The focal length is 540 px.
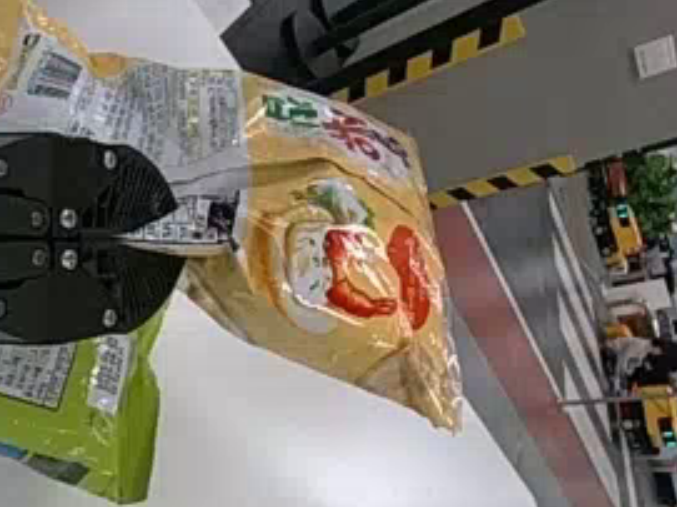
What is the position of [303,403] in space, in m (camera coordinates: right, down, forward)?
(-0.032, 0.137, 0.501)

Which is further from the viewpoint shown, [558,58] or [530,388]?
[530,388]

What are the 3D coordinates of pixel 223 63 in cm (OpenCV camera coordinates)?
(-10.6, -17.6, 49.6)

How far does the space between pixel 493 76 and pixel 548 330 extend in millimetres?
3663

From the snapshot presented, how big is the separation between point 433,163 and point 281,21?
859 millimetres

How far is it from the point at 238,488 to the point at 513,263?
429.1 cm

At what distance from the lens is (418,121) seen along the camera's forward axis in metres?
2.24

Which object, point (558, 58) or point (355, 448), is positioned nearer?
point (355, 448)

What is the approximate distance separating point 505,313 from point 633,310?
19.822 feet

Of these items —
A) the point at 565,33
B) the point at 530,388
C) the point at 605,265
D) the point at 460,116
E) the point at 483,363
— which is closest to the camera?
the point at 565,33

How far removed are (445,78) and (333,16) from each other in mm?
673

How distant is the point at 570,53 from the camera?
1.91 metres

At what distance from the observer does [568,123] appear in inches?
81.80

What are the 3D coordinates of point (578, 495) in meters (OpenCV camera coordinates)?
(2.049, 2.071, 4.648)

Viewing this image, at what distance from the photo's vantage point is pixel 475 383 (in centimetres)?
305.7

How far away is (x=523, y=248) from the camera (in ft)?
16.23

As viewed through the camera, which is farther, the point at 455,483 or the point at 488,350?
the point at 488,350

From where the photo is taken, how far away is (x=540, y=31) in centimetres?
189.2

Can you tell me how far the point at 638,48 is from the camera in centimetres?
183.4

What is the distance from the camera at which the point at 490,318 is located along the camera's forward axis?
3574 millimetres

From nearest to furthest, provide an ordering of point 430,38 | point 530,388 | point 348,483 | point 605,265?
point 348,483
point 430,38
point 530,388
point 605,265

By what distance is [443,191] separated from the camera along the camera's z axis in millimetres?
2425

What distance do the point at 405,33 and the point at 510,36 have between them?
1.654 ft
